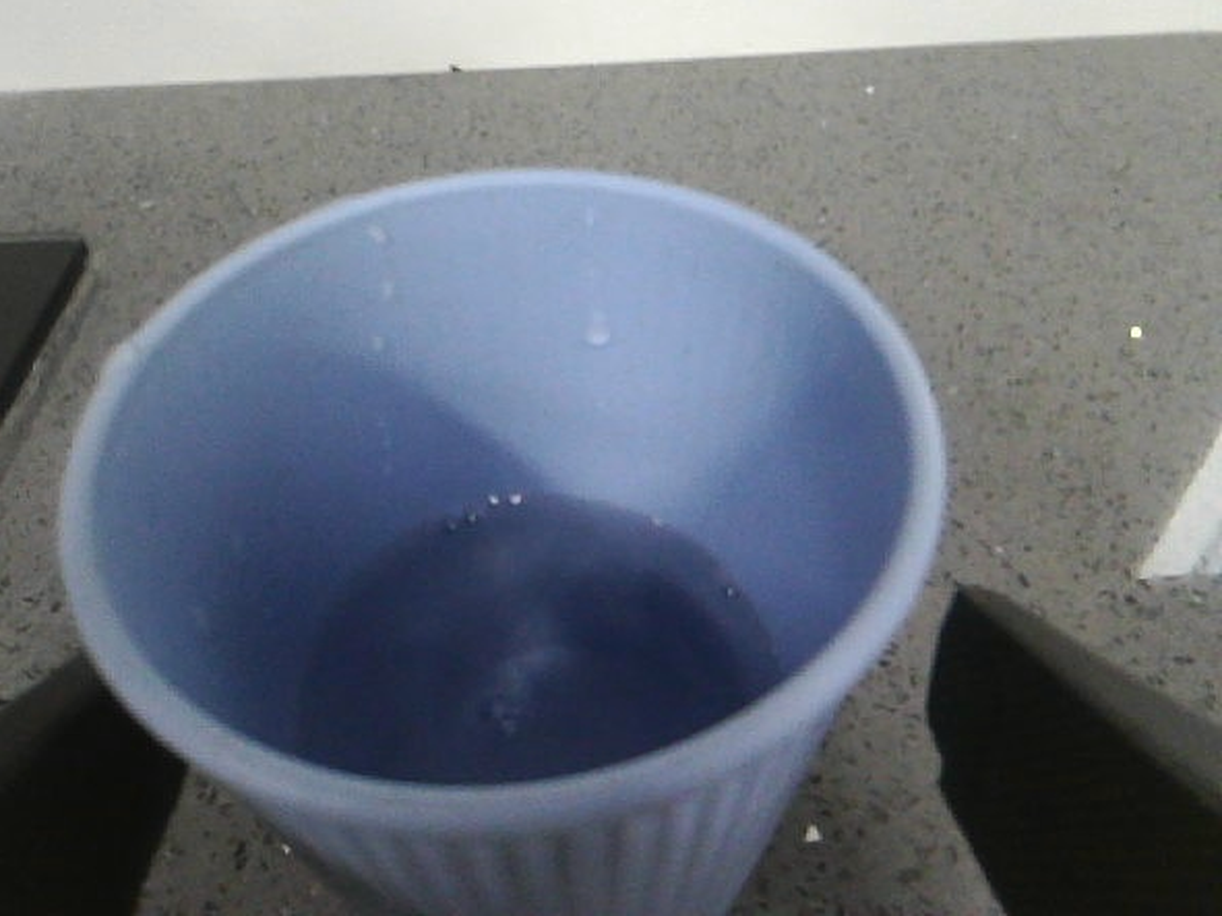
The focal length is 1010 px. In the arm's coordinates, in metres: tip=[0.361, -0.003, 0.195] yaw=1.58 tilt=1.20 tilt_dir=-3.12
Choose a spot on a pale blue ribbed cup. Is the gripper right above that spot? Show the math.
Pale blue ribbed cup: at (613, 338)
Spot straight below the gripper: (585, 769)
Error right in the image ≈ 0.007 m
Error up in the image ≈ 0.037 m
Image right, in the arm's axes = (cos(yaw), sin(yaw)) = (cos(1.58), sin(1.58)) = (-0.009, 1.000)
Image up, in the arm's axes = (-sin(yaw), cos(yaw)) = (-1.000, -0.009)
Move = error right × image right + error up × image up = 0.007 × (-0.009, 1.000) + 0.037 × (-1.000, -0.009) = (-0.037, 0.007) m
Goal = tip + move = (0.361, -0.003) + (-0.037, 0.007) = (0.324, 0.004) m
Length of the move = √((-0.037)² + 0.007²) = 0.038 m
Lined up (within 0.02 m)? 0.038 ≥ 0.02, so no
